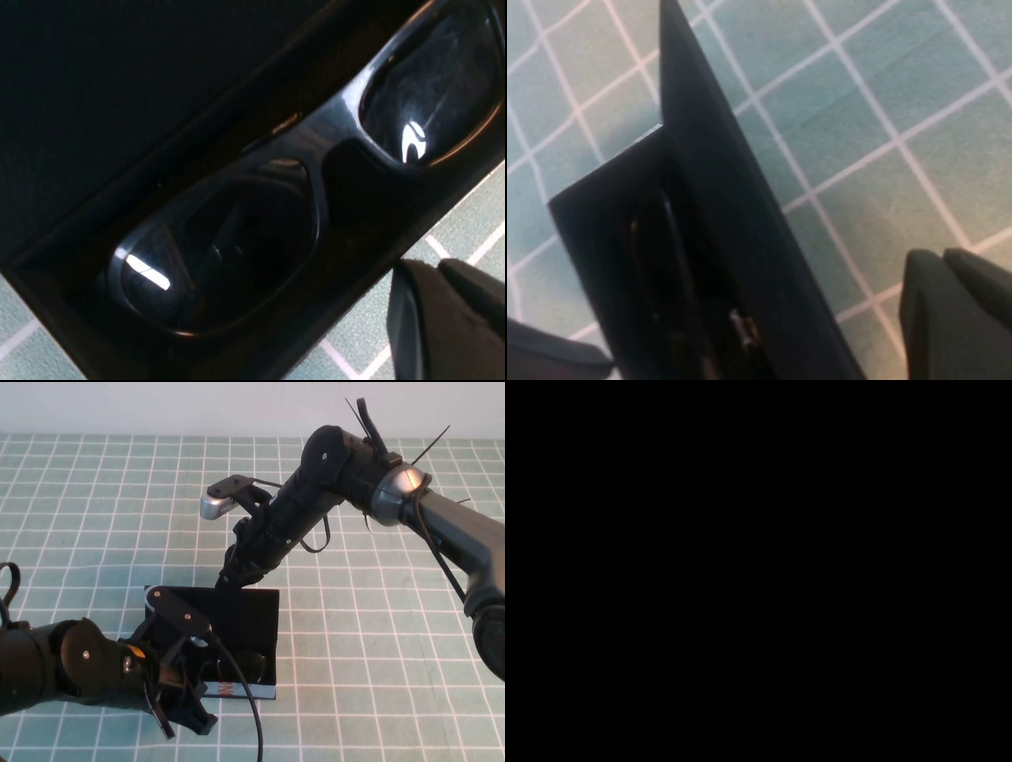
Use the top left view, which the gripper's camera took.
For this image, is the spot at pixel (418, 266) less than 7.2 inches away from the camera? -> yes
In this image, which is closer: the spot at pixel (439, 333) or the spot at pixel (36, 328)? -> the spot at pixel (439, 333)
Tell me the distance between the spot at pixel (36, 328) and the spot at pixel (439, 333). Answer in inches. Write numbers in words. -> five inches
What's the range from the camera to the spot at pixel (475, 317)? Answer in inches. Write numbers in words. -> three inches
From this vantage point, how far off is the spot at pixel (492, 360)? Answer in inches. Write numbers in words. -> three inches
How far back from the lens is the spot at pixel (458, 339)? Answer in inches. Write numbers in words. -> three inches
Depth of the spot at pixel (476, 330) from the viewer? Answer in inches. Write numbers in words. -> three inches
